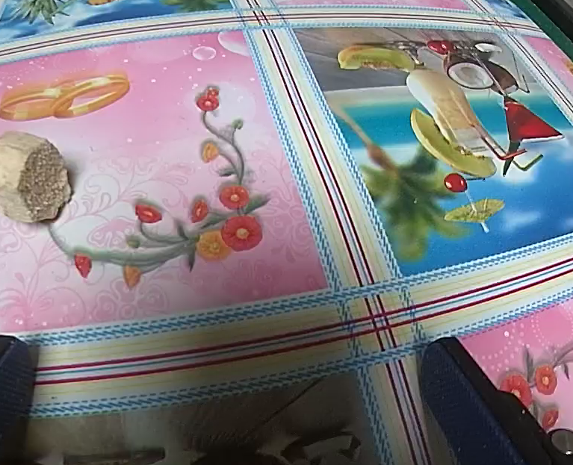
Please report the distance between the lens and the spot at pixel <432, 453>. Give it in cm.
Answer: 10.1 centimeters
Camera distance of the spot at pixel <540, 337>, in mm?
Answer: 122 millimeters
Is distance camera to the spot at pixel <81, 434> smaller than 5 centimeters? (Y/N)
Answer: N
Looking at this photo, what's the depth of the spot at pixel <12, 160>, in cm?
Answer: 10.6 centimeters
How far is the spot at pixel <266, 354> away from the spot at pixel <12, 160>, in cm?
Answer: 8.4 centimeters
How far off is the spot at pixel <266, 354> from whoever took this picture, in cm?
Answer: 11.1 centimeters
